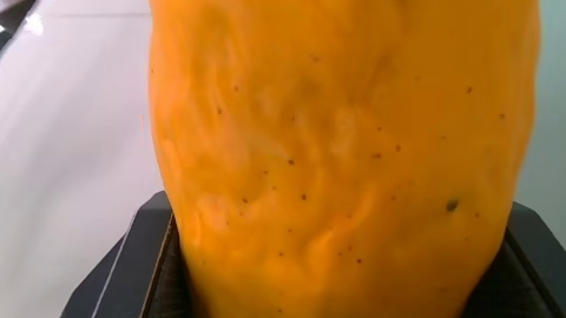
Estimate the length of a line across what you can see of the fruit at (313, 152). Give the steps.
Real size ≈ 4.9 cm
Opposite edges: (156, 152), (525, 152)
Size in pixels = 525 - 156 = 369 px
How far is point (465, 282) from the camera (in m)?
0.06
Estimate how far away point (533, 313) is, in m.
0.06
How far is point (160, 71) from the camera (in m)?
0.06
